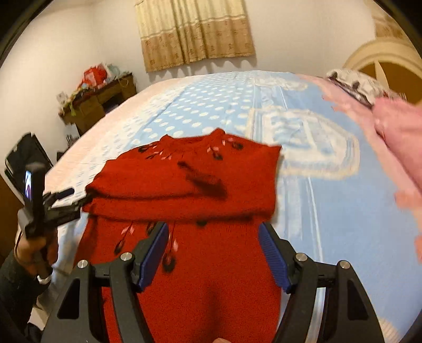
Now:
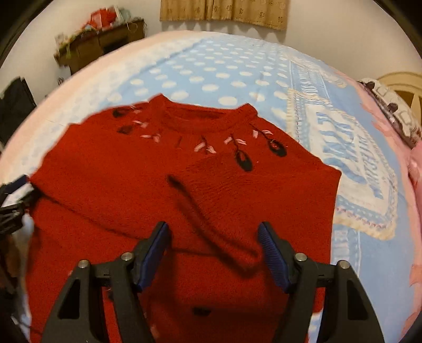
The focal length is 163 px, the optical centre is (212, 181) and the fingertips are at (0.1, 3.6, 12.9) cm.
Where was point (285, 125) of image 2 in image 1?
[244, 133]
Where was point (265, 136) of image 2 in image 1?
[229, 142]
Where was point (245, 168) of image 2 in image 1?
[218, 159]
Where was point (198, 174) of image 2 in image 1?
[194, 167]
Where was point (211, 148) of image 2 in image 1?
[199, 155]
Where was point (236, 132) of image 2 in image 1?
[213, 144]
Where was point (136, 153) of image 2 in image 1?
[160, 165]
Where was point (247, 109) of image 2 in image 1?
[218, 131]
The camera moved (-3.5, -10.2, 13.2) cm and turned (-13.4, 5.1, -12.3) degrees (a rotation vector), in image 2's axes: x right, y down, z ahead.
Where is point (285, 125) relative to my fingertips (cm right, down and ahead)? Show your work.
Match in image 1: (244, 133)
Lens distortion: too large to triangulate
Depth by eye ≈ 22.3 cm
Right of the camera ≈ 11.3 cm
Down from the camera ≈ -8.7 cm
From the fingertips = (right, down, depth) - fingertips = (11.3, -8.7, 22.3) - (0.1, 3.6, 12.9) = (11.2, -12.3, 9.4) cm
Between the fingers? no
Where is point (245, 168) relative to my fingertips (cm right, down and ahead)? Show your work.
Match in image 1: (218, 159)
Lens distortion: small
Corrected for the turn = (218, 159) rotated by (13.4, -5.1, 12.3) degrees = (213, 119)
Parallax in y = 119 - 168 = -49 px
Pixels from centre = 119 - 181 = -62 px
Depth = (focal length × move down - pixels from centre × move ahead) / parallax = (163 × (-10.2) - (-62) × 13.2) / (-49) = (-1662.6 - (-818.4)) / (-49) = -844.2 / (-49) = 17.2 cm
Right of the camera = (x - centre x) × depth / focal length = (245 - 212) × 17.2 / 163 = 3.5 cm
Down from the camera = (y - centre y) × depth / focal length = (168 - 181) × 17.2 / 163 = -1.4 cm
From the fingertips = (right, down, depth) - fingertips = (3.5, -1.4, 17.2) - (0.1, 3.6, 12.9) = (3.4, -5.0, 4.3) cm
Between the fingers? no
